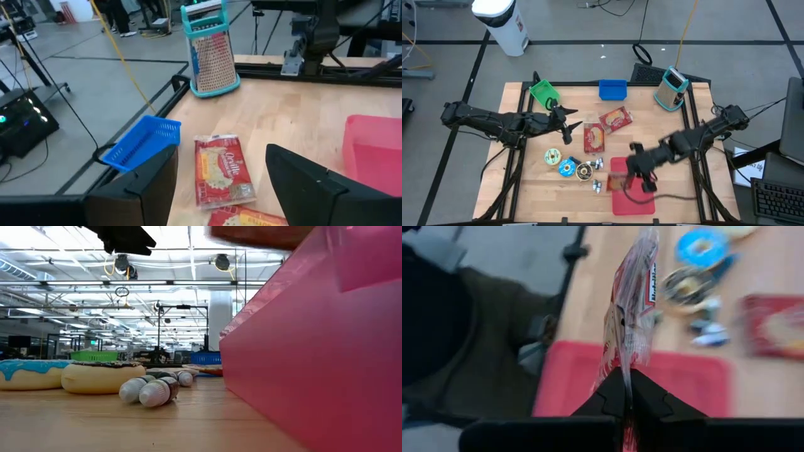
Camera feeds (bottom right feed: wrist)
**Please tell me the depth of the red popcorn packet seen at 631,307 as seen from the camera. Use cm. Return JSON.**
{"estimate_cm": 10.1}

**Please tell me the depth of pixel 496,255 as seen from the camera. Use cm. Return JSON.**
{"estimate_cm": 154.4}

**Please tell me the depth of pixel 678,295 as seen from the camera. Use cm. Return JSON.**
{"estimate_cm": 33.5}

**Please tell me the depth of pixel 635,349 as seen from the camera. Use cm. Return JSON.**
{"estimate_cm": 10.0}

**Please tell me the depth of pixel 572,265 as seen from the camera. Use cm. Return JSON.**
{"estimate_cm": 42.8}

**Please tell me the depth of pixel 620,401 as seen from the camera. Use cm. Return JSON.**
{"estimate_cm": 6.8}

